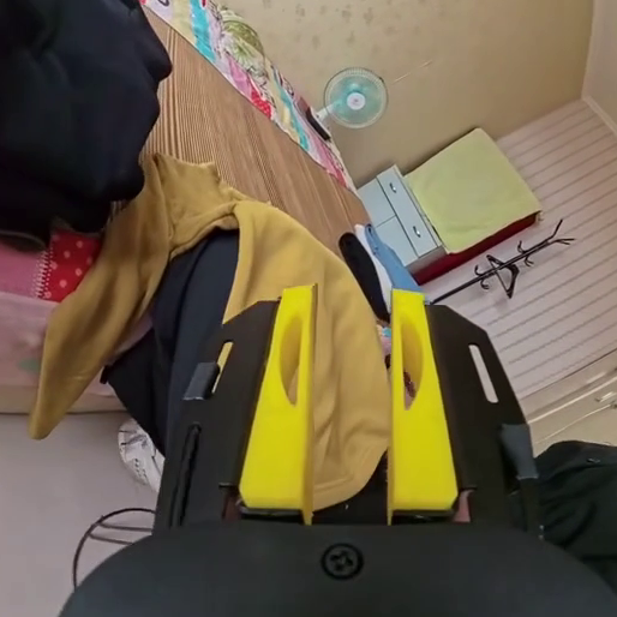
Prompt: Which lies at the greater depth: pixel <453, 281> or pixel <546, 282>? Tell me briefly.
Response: I think pixel <453, 281>.

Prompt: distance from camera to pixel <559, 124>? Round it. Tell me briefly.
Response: Somewhere near 2.9 meters.

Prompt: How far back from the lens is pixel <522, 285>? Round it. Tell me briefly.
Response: About 3.1 meters from the camera.

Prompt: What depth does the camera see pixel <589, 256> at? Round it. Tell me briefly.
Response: Estimated at 2.7 meters.

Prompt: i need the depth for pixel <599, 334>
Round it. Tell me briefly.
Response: Close to 2.6 meters.

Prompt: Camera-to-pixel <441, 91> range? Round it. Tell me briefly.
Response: 2.6 meters or so.

